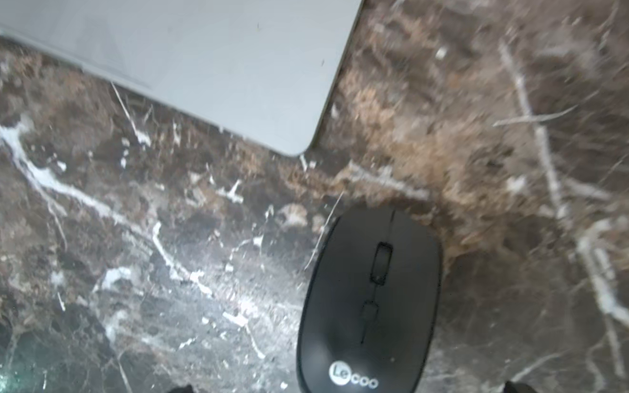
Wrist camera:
Distance, the spot at (558, 283) to the mouse near (369, 318)? (in inches) Roughly 3.6 inches
What distance is there between the spot at (607, 148) and the spot at (233, 84)? (in inches) Roughly 6.9 inches
does the spot at (233, 84) sit closer to the lens than the mouse near (369, 318) does
Write 1 for yes and 0 for no. 0
Compute the norm of the vector from the spot at (108, 368) to the spot at (214, 387). (in inches) Roughly 2.5 inches
I'm wondering how far the spot at (140, 34) is from the spot at (98, 371). (in inches) Roughly 6.8 inches
